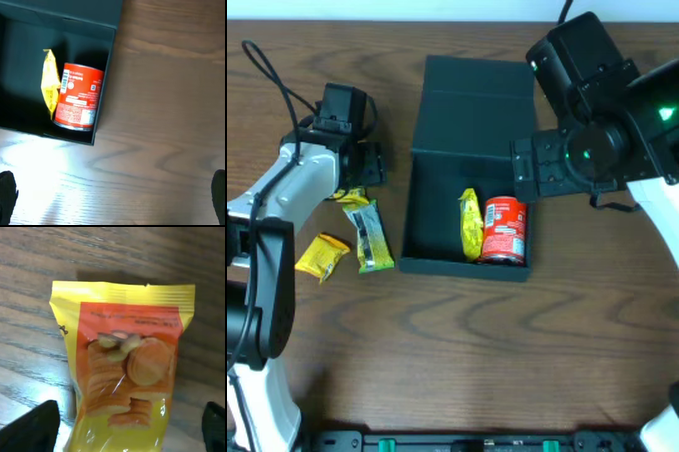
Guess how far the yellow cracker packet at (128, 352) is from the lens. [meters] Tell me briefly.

Roughly 0.083 m.

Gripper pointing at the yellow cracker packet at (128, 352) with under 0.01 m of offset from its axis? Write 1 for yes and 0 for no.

0

